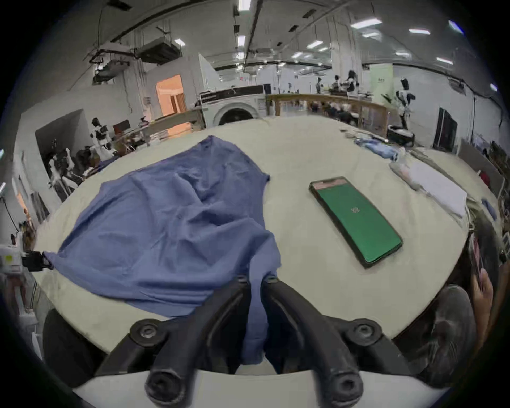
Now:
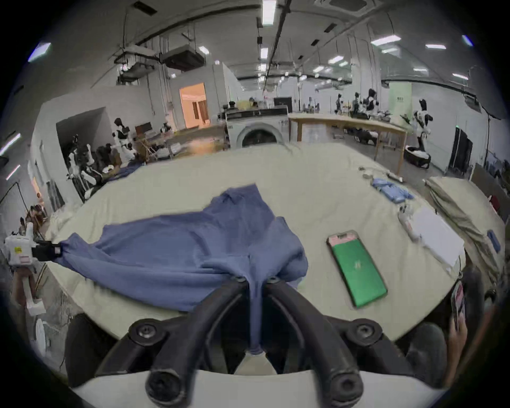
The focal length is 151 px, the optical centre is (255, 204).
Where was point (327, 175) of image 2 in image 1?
[306, 136]
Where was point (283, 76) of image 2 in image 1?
[261, 64]
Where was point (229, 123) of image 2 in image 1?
[205, 106]
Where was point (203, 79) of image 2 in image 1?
[180, 71]
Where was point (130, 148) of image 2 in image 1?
[109, 148]
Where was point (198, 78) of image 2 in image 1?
[174, 70]
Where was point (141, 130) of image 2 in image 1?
[120, 129]
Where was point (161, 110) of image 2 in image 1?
[138, 107]
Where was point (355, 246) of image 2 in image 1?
[347, 191]
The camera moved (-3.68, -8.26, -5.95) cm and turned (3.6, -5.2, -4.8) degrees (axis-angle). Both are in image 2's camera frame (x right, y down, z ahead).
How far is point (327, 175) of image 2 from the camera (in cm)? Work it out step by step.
Same point in image 1: (306, 136)
Lens distortion: too large to triangulate
Depth by eye ≈ 54.3 cm
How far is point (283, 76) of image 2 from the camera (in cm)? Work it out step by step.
Same point in image 1: (261, 64)
Lens distortion: too large to triangulate
Depth by eye ≈ 531.7 cm
